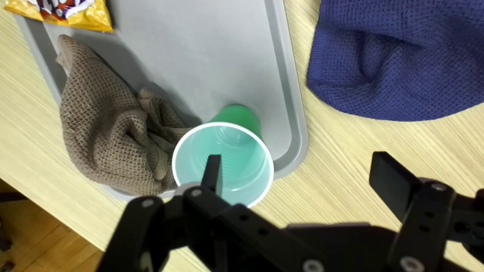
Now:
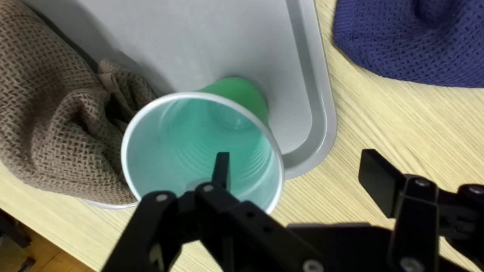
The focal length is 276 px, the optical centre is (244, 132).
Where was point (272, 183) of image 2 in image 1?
[265, 178]
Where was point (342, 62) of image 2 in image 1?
[312, 98]
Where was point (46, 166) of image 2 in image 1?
[105, 165]
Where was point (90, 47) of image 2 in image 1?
[130, 78]
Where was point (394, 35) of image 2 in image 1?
[346, 84]
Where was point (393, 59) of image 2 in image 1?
[344, 100]
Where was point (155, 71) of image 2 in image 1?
[179, 98]
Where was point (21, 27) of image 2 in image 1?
[92, 66]
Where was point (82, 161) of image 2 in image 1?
[133, 162]
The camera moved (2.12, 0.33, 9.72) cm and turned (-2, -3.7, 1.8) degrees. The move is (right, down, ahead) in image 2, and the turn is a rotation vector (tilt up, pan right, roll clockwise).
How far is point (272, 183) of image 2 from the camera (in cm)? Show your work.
Match in image 1: (265, 178)
Lens distortion: small
With the camera's turn undone = (265, 178) rotated by (2, 3.7, -1.8) degrees = (284, 167)
Shift in y = 167 - 183 = -16 px
Pixels from centre = 167 - 132 = 35 px
Depth = (focal length * move down - pixels from centre * move ahead) / shift = (276 * 0.33 - 35 * 9.72) / (-16) = (91.08 - 340.2) / (-16) = -249.12 / (-16) = 15.6 cm
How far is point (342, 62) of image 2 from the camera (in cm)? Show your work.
Match in image 1: (312, 98)
Lens distortion: small
With the camera's turn undone = (312, 98) rotated by (2, 3.7, -1.8) degrees = (330, 85)
Shift in y = 85 - 62 = 23 px
Pixels from centre = 85 - 132 = -47 px
Depth = (focal length * move down - pixels from centre * move ahead) / shift = (276 * 0.33 - (-47) * 9.72) / 23 = (91.08 - (-456.84)) / 23 = 547.92 / 23 = 23.8 cm
